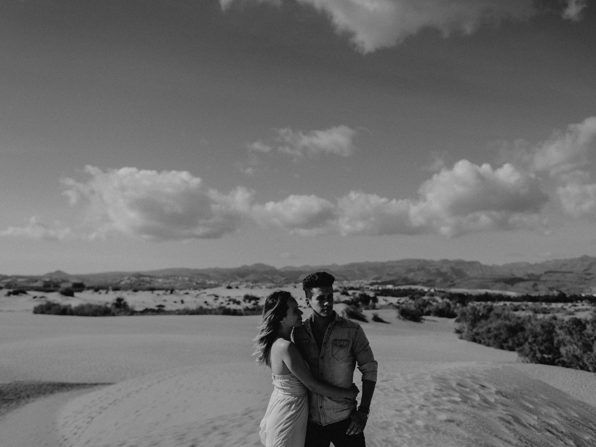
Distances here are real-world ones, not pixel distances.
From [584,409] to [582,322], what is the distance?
27.2ft

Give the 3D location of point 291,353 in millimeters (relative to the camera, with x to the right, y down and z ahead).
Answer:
(-44, 919, 3125)

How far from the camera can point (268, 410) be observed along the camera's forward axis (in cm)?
348

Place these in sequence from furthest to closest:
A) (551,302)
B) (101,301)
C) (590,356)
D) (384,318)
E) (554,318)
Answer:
1. (551,302)
2. (101,301)
3. (384,318)
4. (554,318)
5. (590,356)

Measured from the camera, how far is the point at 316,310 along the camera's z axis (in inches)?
134

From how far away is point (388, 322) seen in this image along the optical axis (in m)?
25.2

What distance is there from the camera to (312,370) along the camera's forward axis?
3352 mm

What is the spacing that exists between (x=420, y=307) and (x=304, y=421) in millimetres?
28461

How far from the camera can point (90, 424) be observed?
7564 mm

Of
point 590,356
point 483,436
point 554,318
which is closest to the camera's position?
point 483,436

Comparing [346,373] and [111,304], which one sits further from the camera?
[111,304]

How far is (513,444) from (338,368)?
3.27m

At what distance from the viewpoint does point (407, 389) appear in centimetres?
692

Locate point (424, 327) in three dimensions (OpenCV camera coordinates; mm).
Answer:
(6995, 5805, 24440)

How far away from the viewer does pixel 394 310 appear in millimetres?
27644

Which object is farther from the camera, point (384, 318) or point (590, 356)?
point (384, 318)

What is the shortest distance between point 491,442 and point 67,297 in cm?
3535

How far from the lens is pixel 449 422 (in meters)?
5.45

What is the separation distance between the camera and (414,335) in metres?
20.4

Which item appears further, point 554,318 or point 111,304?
point 111,304

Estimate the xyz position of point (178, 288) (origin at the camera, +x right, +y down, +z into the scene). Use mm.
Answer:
(-16742, 9179, 63212)

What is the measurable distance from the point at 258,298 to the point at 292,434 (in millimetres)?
37767

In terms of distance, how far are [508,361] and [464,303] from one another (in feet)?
68.1
